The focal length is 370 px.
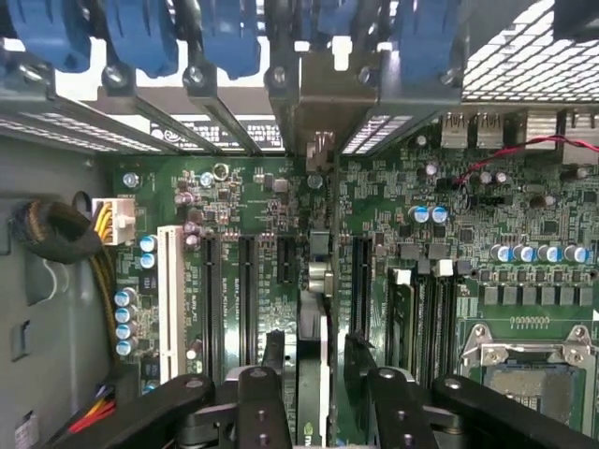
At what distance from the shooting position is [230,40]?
0.255 ft

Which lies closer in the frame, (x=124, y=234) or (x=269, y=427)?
(x=269, y=427)

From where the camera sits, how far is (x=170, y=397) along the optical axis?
93 mm

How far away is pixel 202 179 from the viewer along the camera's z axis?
0.200m

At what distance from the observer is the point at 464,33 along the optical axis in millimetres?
88

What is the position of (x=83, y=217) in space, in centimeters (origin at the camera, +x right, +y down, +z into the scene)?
(-10.2, -0.5, 17.4)

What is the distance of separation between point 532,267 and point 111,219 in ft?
0.730

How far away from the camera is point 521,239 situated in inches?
7.91

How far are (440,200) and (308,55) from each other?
136mm

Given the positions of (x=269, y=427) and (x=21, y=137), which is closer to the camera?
(x=269, y=427)

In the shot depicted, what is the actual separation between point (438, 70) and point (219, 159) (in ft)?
0.454

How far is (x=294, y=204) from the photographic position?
201 mm

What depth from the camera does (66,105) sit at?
0.100 m

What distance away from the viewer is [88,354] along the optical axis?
0.189 m

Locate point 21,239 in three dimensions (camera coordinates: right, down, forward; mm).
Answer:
(-106, 4, 139)

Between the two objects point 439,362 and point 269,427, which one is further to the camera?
point 439,362

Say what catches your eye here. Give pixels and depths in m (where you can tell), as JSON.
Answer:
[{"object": "green motherboard", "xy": [524, 280], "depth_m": 0.201}, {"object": "gpu", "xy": [316, 309]}]

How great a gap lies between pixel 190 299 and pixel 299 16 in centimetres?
16.2
